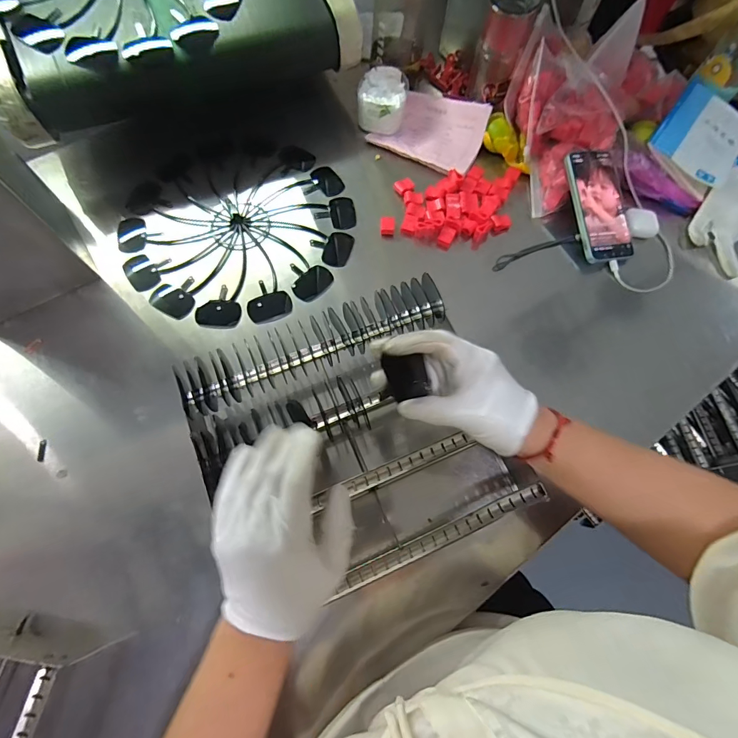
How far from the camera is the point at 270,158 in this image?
615 mm

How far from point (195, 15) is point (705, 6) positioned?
0.803 metres

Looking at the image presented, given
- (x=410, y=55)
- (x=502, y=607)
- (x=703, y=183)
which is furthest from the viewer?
(x=410, y=55)

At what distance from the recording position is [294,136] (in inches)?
24.51

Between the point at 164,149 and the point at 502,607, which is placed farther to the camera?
the point at 164,149

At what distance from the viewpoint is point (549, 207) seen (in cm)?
57.5

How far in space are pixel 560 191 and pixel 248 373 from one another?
50.9 centimetres

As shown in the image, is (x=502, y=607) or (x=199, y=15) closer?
(x=502, y=607)

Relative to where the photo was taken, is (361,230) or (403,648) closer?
(403,648)

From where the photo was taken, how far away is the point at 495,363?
32.6 centimetres

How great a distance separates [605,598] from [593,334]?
790 millimetres

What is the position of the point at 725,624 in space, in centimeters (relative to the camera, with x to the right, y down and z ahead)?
(24.9, 17.8, 27.3)

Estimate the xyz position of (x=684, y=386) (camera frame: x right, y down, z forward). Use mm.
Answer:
(815, 46, 1010)

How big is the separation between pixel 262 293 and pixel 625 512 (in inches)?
18.39

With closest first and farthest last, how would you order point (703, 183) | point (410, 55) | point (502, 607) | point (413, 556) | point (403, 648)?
point (413, 556)
point (403, 648)
point (502, 607)
point (703, 183)
point (410, 55)

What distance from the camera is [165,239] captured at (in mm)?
560

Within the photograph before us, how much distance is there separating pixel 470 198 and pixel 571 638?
0.543 meters

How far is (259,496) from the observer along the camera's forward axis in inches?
11.46

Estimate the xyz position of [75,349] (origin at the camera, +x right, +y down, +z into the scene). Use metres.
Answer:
(-0.437, -0.029, 0.581)

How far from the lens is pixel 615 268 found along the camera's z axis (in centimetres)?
54.2

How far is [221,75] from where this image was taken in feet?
1.787

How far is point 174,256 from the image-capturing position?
55.0 cm

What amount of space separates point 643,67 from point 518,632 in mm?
840
